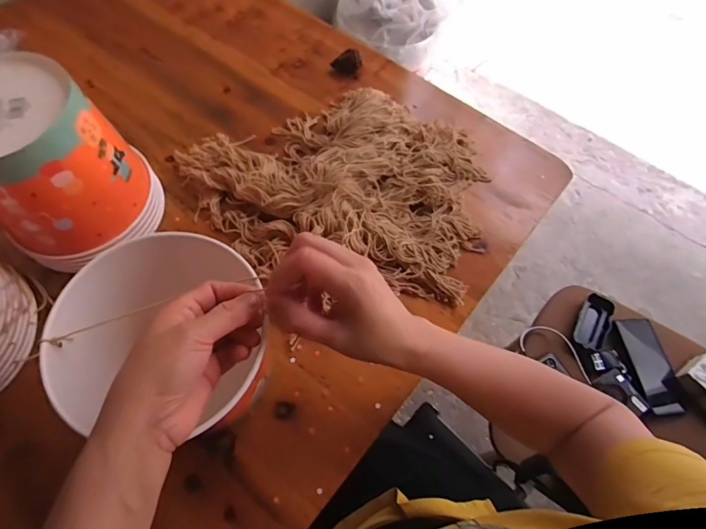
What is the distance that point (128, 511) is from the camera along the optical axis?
9.47 inches

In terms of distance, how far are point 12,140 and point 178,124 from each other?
9.40 inches

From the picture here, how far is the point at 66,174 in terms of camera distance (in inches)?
14.98

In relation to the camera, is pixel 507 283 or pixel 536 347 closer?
pixel 536 347

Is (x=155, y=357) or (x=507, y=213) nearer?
(x=155, y=357)

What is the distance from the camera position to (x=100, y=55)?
623 mm

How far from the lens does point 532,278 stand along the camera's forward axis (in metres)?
1.263

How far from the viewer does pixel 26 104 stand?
378 millimetres

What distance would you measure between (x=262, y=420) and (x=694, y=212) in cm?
157.3

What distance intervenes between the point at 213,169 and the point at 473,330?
0.883 m

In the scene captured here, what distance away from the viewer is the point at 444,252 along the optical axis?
486 millimetres

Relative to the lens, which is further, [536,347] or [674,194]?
[674,194]

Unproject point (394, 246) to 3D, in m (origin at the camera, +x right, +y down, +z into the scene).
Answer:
(0.046, -0.020, 0.472)

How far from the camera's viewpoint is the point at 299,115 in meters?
0.577

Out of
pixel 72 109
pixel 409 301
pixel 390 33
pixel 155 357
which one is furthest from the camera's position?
pixel 390 33

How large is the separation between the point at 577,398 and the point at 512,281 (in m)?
0.942

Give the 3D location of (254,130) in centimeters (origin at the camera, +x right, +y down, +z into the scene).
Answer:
(-13.5, -18.4, 57.5)

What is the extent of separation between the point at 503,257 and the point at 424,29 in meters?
0.934

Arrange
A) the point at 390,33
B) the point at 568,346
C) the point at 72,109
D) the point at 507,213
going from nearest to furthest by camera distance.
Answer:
1. the point at 72,109
2. the point at 507,213
3. the point at 568,346
4. the point at 390,33

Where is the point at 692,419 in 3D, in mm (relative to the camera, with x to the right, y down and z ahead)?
(579, 265, 716)

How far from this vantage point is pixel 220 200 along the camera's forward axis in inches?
20.41

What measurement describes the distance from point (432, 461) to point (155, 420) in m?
0.442

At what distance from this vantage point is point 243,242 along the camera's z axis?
0.494 meters
